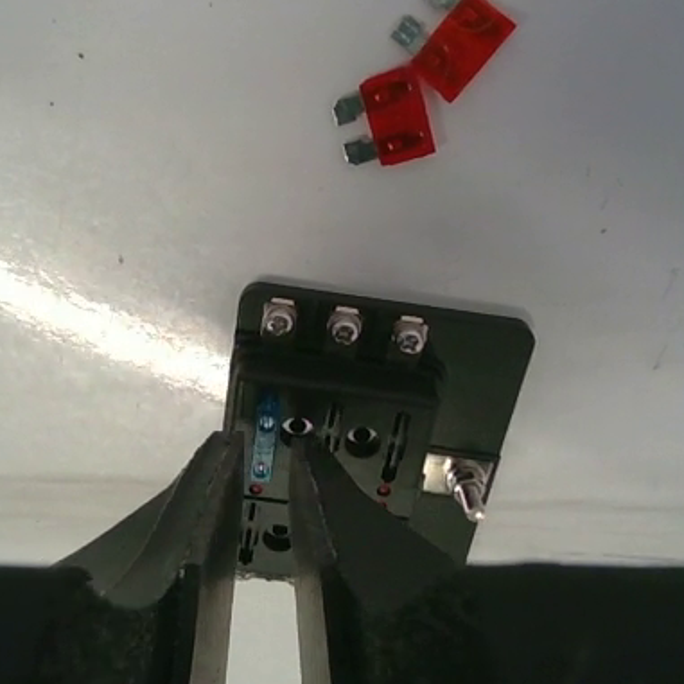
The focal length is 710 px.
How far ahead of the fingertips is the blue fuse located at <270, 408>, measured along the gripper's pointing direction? Around 1.2 centimeters
